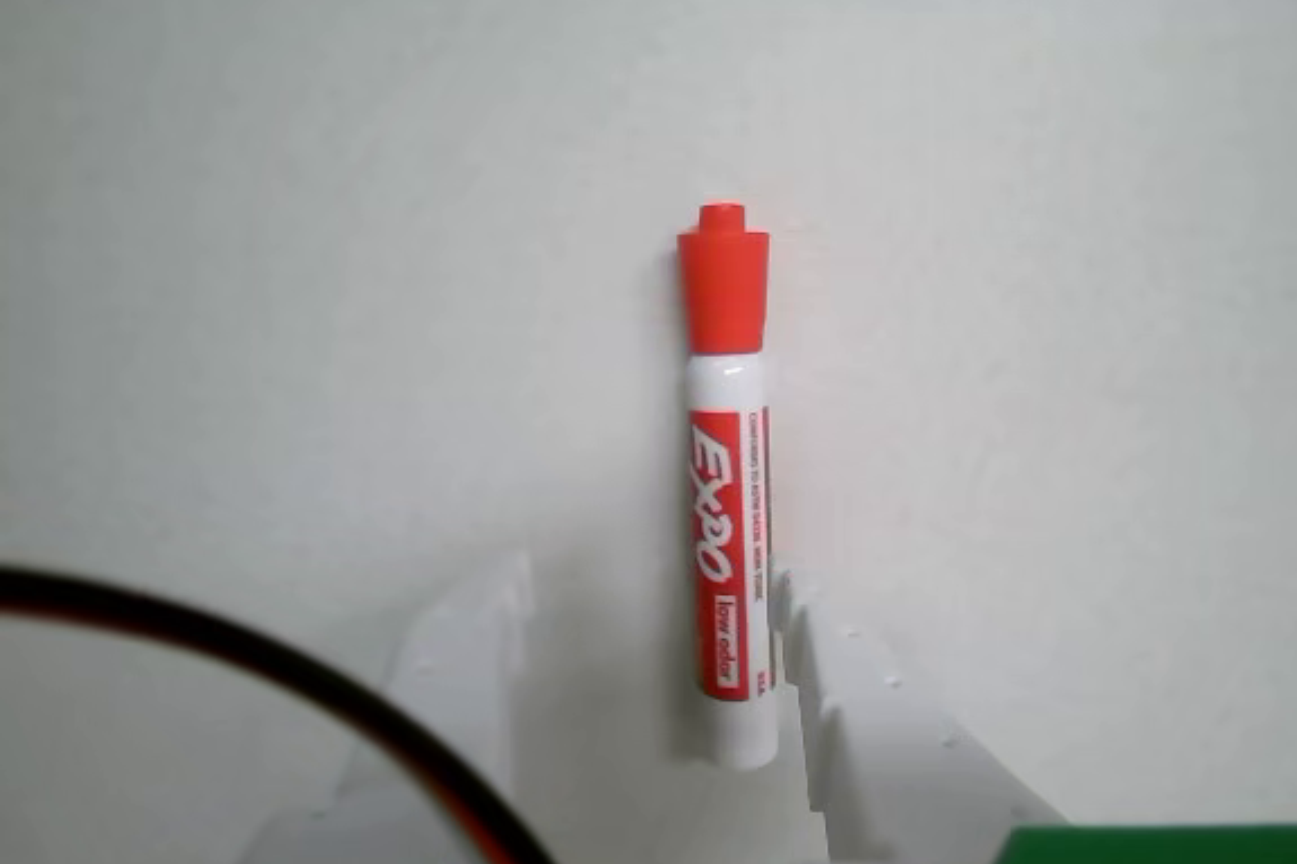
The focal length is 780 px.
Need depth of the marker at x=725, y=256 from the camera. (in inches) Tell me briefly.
Measured from the camera, the marker at x=725, y=256 is 5.4 in away.

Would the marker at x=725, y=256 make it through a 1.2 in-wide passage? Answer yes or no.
Yes

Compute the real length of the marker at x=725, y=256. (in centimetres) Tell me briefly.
End to end, the marker at x=725, y=256 spans about 11.3 cm.

